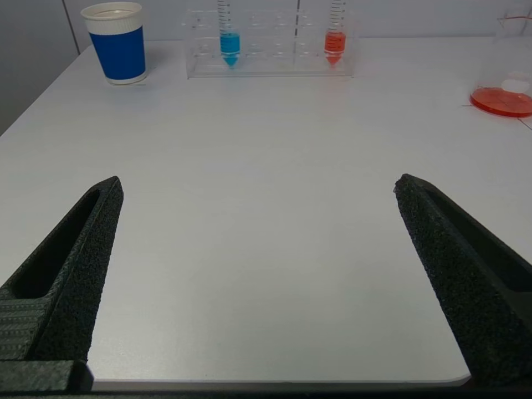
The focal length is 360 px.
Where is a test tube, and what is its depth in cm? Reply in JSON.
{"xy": [230, 40], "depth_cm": 49.9}
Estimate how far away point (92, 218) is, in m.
0.096
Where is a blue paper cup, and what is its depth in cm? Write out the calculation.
Pixel: (114, 22)
Endpoints: (93, 45), (143, 41)
Size in the image = sqrt((143 - 93)^2 + (45 - 41)^2) = 50 px
True size: about 6.6 cm
Depth = focal length * true size / size in the image = 360 * 6.6 / 50 = 47.5 cm
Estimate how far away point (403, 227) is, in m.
0.290
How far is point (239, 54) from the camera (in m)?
0.527
